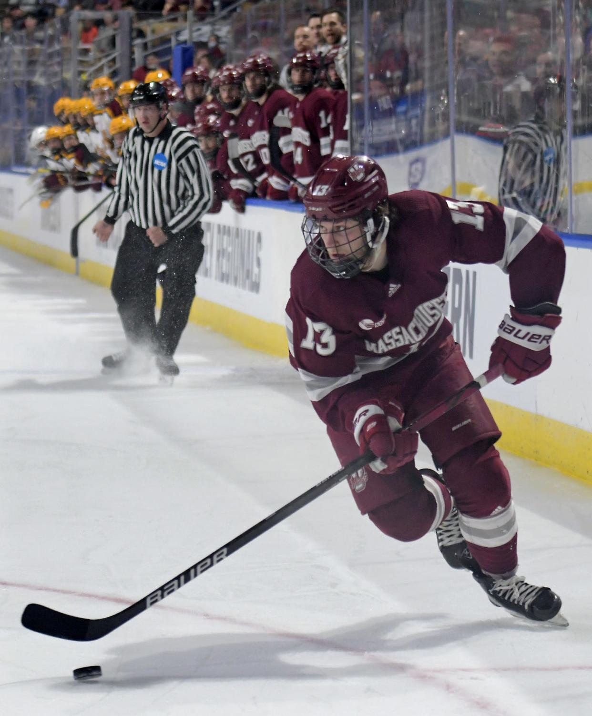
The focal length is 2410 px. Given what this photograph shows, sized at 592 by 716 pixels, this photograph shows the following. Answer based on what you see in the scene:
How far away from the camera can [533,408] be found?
337 inches

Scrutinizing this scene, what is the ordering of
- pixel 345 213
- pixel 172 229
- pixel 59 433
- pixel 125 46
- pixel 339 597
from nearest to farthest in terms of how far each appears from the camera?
pixel 345 213 < pixel 339 597 < pixel 59 433 < pixel 172 229 < pixel 125 46

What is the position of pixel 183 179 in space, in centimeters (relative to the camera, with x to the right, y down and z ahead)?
(-53, -85, 1140)

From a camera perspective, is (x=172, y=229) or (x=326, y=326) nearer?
(x=326, y=326)

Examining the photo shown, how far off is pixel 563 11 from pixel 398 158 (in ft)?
9.21

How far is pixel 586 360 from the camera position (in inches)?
313

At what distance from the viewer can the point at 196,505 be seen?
746 centimetres

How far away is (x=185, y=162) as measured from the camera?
11.3 meters

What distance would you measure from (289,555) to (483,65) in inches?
155

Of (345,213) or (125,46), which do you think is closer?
(345,213)

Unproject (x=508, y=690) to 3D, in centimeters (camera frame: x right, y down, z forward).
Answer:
(40, 63, 457)

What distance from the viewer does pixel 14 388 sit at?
37.5 feet

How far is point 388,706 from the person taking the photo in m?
4.46

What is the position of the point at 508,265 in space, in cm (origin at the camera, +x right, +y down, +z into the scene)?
(47, -20, 527)

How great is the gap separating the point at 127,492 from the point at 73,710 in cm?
333

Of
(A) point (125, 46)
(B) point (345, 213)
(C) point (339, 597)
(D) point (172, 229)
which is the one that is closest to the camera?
(B) point (345, 213)

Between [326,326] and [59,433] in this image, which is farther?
[59,433]

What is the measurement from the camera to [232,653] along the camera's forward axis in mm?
5035

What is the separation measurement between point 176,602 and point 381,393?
0.76 m

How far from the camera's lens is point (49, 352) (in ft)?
44.4

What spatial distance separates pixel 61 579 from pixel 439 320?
4.08 feet

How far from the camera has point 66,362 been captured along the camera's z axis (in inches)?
510

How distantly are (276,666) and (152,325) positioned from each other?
713 cm
